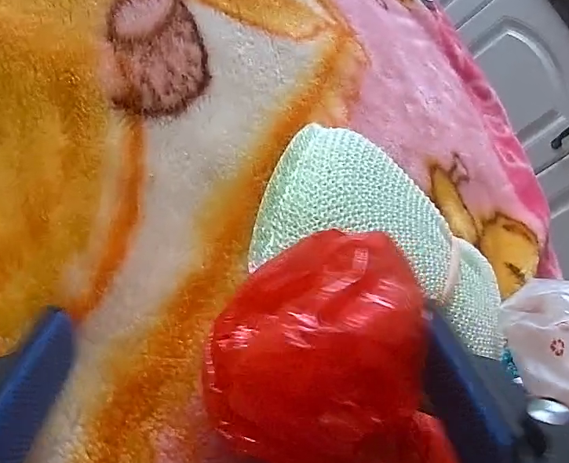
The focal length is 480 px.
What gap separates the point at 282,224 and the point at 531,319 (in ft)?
0.353

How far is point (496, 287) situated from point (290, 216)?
0.112m

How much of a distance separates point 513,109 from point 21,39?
0.986 metres

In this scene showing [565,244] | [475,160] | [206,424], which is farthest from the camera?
[565,244]

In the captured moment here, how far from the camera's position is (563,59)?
82.3 centimetres

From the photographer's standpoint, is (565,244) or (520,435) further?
(565,244)

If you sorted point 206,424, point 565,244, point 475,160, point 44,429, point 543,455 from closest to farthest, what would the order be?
1. point 543,455
2. point 44,429
3. point 206,424
4. point 475,160
5. point 565,244

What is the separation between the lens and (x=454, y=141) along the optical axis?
1.123 feet

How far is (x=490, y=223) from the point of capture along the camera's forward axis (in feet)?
1.063

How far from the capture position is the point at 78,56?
15.1 cm

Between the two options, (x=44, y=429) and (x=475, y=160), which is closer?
(x=44, y=429)

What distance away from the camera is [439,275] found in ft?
0.566

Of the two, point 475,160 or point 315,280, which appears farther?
point 475,160

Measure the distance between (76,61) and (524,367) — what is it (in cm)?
19.9

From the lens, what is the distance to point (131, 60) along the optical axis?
16.6 cm

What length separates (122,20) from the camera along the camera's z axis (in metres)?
0.173

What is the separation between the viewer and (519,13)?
2.929ft

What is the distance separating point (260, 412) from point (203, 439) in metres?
0.035

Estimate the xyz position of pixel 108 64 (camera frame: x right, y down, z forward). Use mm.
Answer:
(-63, -60, 158)

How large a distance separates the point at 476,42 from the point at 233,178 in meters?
1.013

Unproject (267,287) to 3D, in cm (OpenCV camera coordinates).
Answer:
(-0.4, 1.3, 11.5)

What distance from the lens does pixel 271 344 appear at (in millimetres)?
101

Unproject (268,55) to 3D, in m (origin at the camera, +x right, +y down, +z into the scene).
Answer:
(-0.007, -0.087, 0.228)
